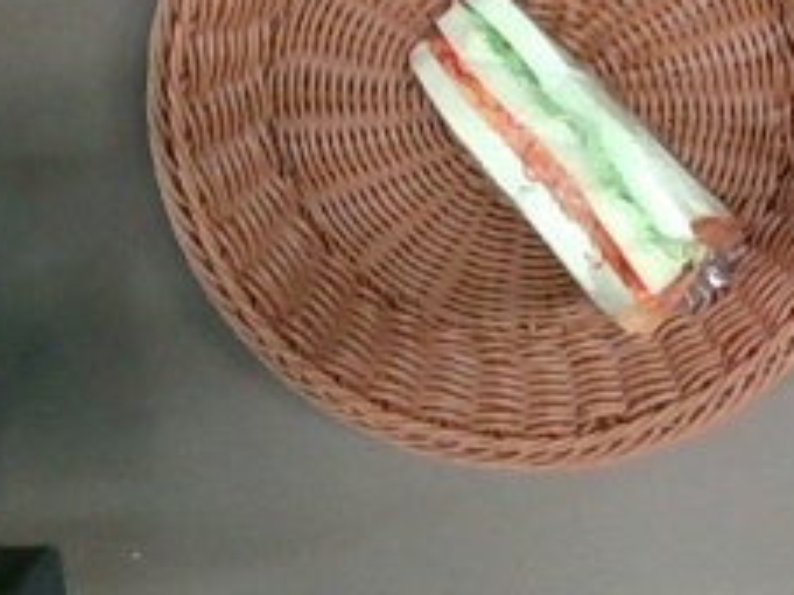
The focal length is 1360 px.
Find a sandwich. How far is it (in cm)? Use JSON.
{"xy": [575, 155], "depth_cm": 49.1}
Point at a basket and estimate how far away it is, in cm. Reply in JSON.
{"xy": [288, 187], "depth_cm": 57.5}
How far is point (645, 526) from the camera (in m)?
0.629
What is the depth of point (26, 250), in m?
0.599
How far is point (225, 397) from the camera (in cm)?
61.6
